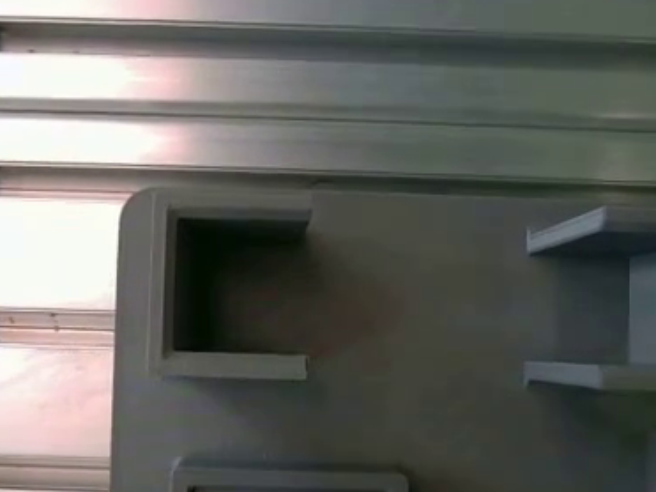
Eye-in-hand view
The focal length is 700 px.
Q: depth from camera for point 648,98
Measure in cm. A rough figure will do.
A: 21
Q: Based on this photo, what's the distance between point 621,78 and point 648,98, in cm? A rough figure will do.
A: 1
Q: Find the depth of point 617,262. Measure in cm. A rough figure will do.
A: 19
